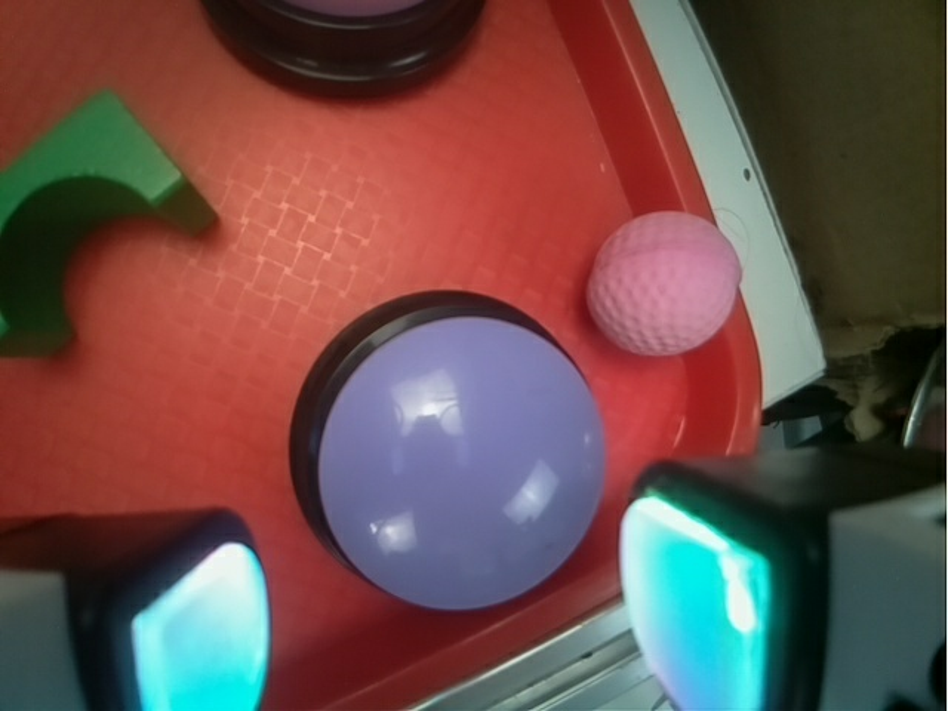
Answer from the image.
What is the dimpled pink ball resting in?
A red tray
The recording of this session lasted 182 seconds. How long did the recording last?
The recording lasted 182 seconds.
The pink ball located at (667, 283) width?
3.9 cm.
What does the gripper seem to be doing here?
Reaching for a purple domed object
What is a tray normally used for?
Holding or carrying things
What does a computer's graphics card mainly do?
It produces the images that are shown on the screen.
